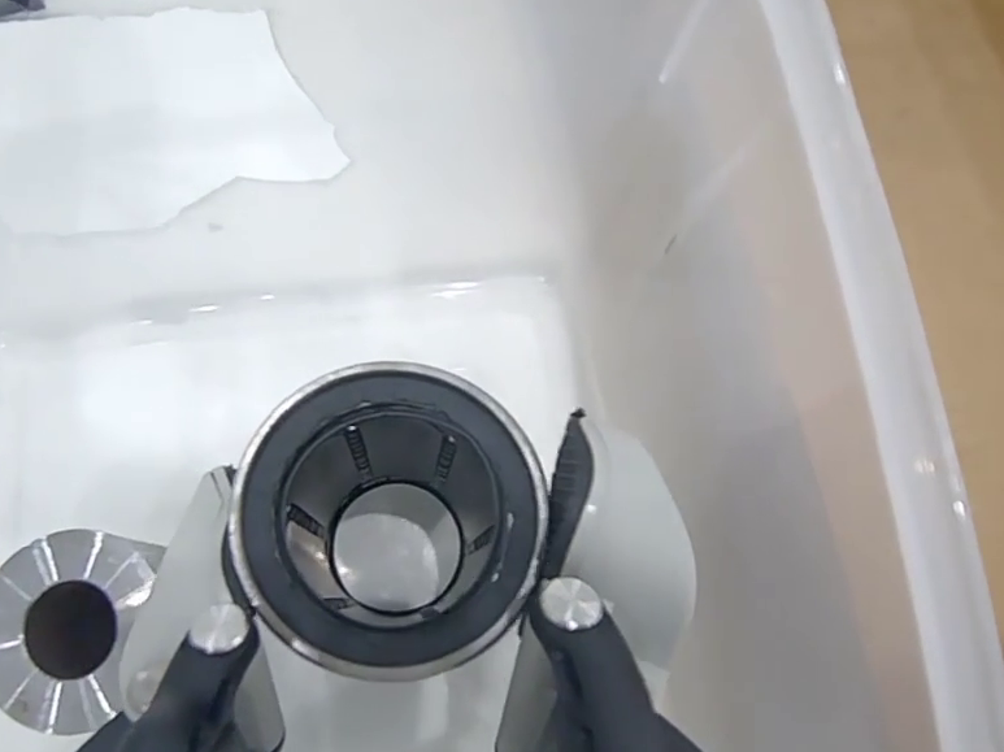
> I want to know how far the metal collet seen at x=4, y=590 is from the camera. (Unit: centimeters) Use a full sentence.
The distance from the camera to the metal collet seen at x=4, y=590 is 11.7 cm.
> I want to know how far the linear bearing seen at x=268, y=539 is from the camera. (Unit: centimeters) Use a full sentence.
The distance from the camera to the linear bearing seen at x=268, y=539 is 10.0 cm.
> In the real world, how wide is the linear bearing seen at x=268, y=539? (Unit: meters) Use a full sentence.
A grasp on the linear bearing seen at x=268, y=539 requires a jaw opening of about 0.050 m.
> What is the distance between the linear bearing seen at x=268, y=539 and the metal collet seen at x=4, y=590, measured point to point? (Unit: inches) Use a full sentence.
The segment joining the linear bearing seen at x=268, y=539 and the metal collet seen at x=4, y=590 has a length of 2.3 in.
